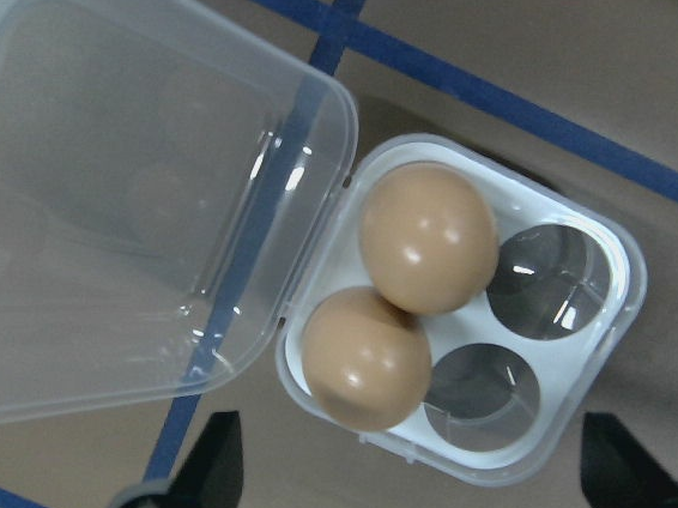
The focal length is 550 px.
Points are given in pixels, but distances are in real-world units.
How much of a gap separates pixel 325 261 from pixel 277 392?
7.3 centimetres

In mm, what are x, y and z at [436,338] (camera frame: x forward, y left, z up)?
(192, -34, -29)

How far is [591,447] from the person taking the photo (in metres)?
0.132

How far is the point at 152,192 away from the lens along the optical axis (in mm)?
215

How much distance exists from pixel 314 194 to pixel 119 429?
13.2 cm

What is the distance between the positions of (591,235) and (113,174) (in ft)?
0.574

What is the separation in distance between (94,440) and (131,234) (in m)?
0.094

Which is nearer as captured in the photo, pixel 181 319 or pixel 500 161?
pixel 500 161

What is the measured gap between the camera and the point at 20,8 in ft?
0.655

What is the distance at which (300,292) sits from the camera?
192 millimetres

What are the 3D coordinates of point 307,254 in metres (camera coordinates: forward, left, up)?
(0.207, 0.012, 0.000)

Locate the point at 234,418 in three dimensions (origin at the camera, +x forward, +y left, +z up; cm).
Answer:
(13.9, 2.6, -4.1)

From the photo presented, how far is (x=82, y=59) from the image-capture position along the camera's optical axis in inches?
8.07

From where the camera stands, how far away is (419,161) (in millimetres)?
177

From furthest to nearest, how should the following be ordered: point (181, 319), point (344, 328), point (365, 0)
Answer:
1. point (181, 319)
2. point (365, 0)
3. point (344, 328)

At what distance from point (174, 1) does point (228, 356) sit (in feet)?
0.447

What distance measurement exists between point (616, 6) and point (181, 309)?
197 millimetres

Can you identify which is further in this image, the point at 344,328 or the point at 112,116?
the point at 112,116

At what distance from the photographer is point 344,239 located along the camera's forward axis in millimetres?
183

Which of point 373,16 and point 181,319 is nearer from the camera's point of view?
point 373,16

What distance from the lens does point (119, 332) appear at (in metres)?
0.228

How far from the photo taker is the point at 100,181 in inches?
8.48

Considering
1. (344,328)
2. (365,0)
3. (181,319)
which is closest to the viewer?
(344,328)
